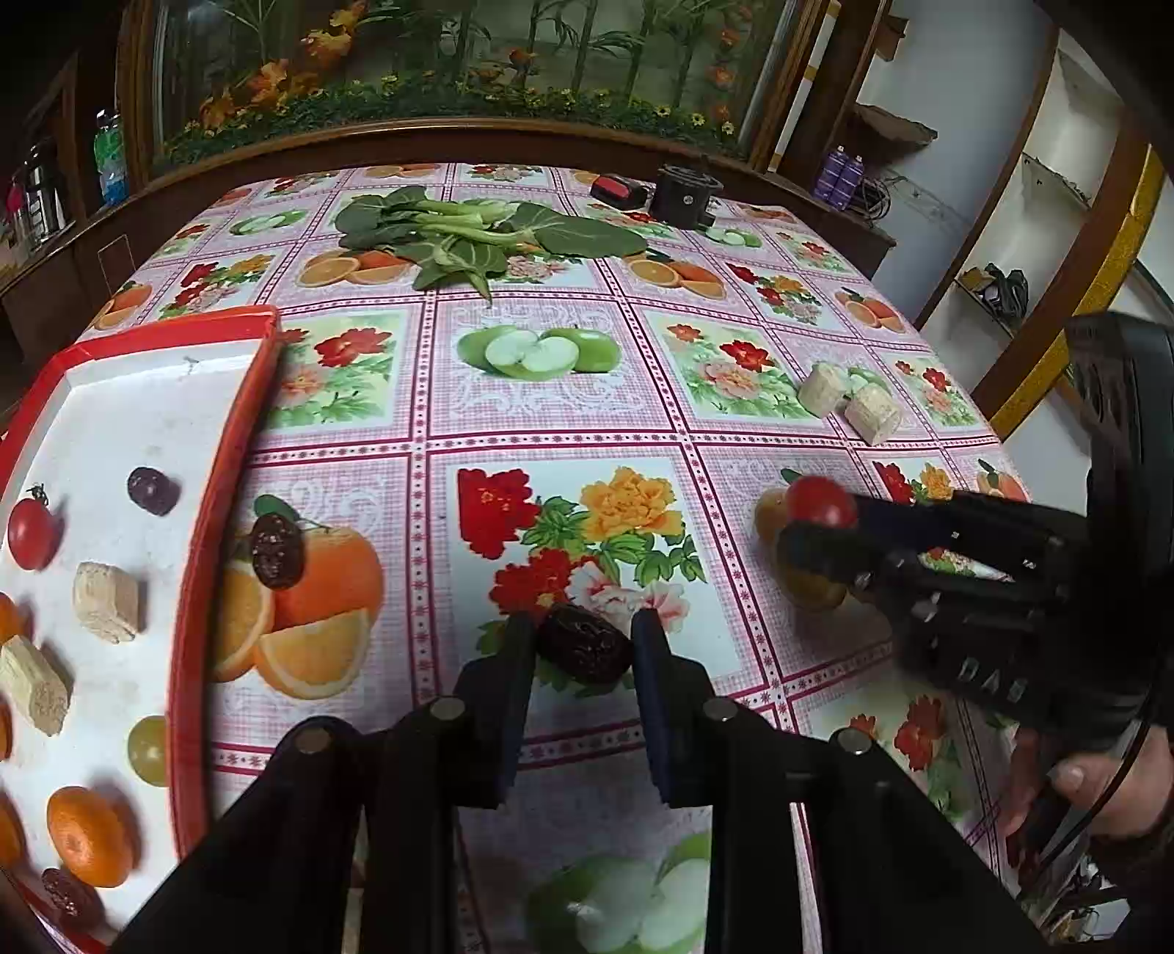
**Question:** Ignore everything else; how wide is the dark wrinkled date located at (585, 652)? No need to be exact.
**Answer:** ~2 centimetres.

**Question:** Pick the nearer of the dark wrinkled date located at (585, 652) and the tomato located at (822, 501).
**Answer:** The dark wrinkled date.

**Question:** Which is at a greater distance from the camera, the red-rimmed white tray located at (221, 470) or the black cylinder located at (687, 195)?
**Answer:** The black cylinder.

